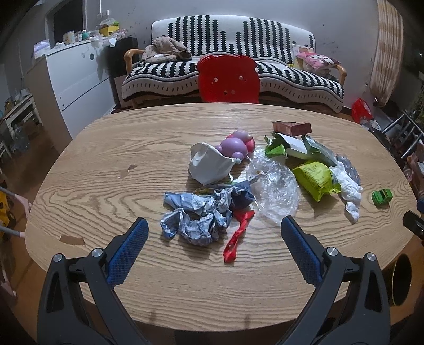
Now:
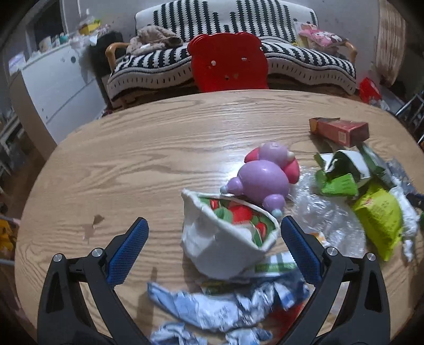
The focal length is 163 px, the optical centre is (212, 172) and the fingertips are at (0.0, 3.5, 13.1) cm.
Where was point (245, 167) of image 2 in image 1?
[224, 140]
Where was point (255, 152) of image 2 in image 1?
[231, 135]
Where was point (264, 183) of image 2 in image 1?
[233, 147]
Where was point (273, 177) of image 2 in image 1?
[238, 145]
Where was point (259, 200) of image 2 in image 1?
[230, 155]
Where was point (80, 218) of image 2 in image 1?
[116, 167]
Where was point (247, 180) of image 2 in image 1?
[224, 145]
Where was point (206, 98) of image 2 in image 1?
[206, 106]
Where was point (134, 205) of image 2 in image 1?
[159, 159]
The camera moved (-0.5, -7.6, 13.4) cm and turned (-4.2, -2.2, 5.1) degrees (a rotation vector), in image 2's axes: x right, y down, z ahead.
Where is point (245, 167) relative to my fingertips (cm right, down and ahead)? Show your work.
In image 1: (224, 140)
Lens distortion: small
With the camera's turn undone = (224, 140) rotated by (4.2, 2.2, -5.1) degrees = (227, 126)
Shift in y = 126 - 167 = -41 px
Pixels from centre = 126 - 172 = -46 px
Depth = (focal length * move down - pixels from centre * move ahead) / shift = (163 * (-7.6) - (-46) * 13.4) / (-41) = (-1238.8 - (-616.4)) / (-41) = -622.4 / (-41) = 15.2 cm
Right of the camera = (x - centre x) * depth / focal length = (245 - 212) * 15.2 / 163 = 3.1 cm
Down from the camera = (y - centre y) * depth / focal length = (167 - 172) * 15.2 / 163 = -0.5 cm
From the fingertips = (right, down, depth) - fingertips = (3.1, -0.5, 15.2) - (0.0, 3.5, 13.1) = (3.1, -4.0, 2.1) cm
Would closing now pinch that exact spot? no
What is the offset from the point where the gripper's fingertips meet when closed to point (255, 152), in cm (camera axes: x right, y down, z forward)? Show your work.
In image 1: (231, 135)
Lens distortion: small
With the camera's turn undone = (231, 135) rotated by (4.2, 2.2, -5.1) degrees = (234, 120)
Shift in y = 120 - 152 = -32 px
Pixels from centre = 120 - 172 = -52 px
Depth = (focal length * move down - pixels from centre * move ahead) / shift = (163 * (-7.6) - (-52) * 13.4) / (-32) = (-1238.8 - (-696.8)) / (-32) = -542 / (-32) = 16.9 cm
Right of the camera = (x - centre x) * depth / focal length = (255 - 212) * 16.9 / 163 = 4.5 cm
Down from the camera = (y - centre y) * depth / focal length = (152 - 172) * 16.9 / 163 = -2.1 cm
From the fingertips = (right, down, depth) - fingertips = (4.5, -2.1, 16.9) - (0.0, 3.5, 13.1) = (4.5, -5.6, 3.8) cm
Would closing now pinch that exact spot? no
